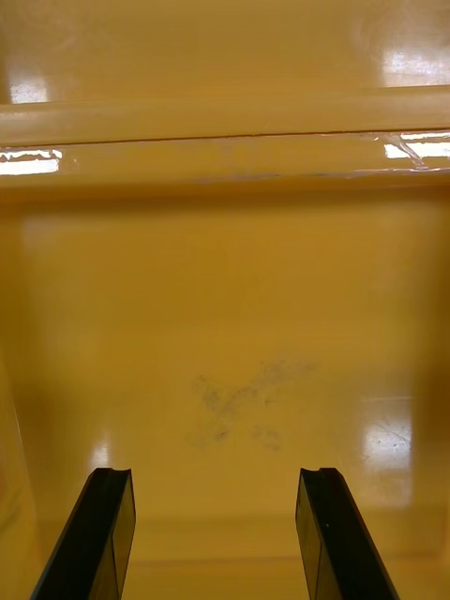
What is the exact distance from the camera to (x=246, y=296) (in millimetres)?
226

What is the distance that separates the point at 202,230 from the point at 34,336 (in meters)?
0.125

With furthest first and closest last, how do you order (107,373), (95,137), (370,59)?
(107,373)
(370,59)
(95,137)

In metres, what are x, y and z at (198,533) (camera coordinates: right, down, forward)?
(-0.014, 0.173, 0.271)

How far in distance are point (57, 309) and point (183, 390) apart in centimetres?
9.4

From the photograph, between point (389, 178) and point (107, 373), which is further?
point (107, 373)

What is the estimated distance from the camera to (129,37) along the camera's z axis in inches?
7.49

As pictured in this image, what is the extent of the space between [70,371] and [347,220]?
0.195 metres

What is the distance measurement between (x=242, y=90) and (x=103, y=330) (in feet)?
0.524

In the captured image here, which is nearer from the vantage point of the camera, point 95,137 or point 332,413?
point 95,137

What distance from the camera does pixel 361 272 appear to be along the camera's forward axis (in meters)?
0.223

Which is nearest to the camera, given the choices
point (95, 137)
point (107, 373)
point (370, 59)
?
point (95, 137)

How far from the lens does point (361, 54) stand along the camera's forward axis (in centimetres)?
19.3

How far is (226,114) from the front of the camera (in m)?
0.142

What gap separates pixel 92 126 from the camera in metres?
0.143

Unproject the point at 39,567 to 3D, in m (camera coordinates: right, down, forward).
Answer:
(-0.131, 0.198, 0.270)

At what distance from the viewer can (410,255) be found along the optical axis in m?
0.221

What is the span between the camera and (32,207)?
21.2cm

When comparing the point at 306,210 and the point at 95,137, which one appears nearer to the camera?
the point at 95,137

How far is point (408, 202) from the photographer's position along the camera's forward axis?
0.213m

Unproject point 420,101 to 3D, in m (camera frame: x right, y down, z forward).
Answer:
(0.078, -0.076, 0.140)

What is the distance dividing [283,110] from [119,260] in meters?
0.125

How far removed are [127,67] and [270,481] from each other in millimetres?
273
